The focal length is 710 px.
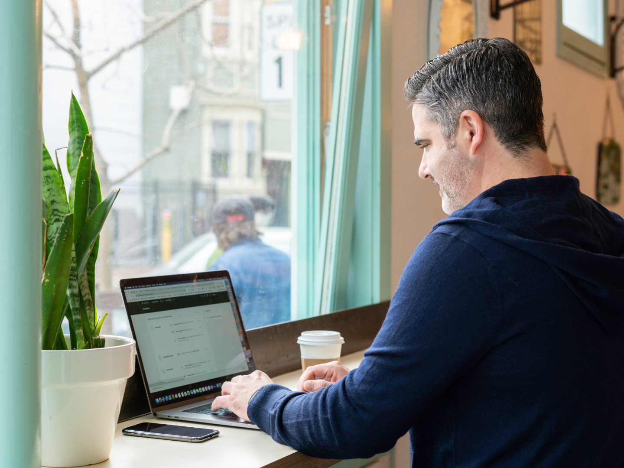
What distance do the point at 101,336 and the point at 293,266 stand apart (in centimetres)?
101

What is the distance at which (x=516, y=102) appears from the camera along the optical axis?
3.47ft

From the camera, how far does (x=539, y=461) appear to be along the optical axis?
37.3 inches

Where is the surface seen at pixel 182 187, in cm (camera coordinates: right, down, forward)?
(-32, -12, 176)

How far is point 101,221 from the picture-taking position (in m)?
1.07

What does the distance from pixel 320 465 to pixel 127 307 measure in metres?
0.45

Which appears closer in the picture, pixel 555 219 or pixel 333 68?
pixel 555 219

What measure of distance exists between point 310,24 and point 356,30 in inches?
5.7

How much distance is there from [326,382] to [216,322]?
12.5 inches

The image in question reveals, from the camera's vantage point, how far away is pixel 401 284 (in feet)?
3.24

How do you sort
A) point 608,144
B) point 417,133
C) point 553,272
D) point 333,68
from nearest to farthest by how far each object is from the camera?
point 553,272 → point 417,133 → point 333,68 → point 608,144

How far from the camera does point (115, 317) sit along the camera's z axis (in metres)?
1.57

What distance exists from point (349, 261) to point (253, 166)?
0.43 metres

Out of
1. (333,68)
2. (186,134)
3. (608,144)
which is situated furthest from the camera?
(608,144)

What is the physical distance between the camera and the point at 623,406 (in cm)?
102

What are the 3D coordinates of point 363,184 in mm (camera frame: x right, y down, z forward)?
(159, -151, 2164)

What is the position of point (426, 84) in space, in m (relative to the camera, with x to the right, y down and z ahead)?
(0.19, -0.24, 1.14)

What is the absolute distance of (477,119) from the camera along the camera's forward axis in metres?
1.07

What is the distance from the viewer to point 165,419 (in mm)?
1306

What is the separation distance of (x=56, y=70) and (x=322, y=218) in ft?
2.90

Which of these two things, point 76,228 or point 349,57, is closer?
point 76,228

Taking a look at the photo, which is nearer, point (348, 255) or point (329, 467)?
point (329, 467)

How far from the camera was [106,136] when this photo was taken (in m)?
1.57
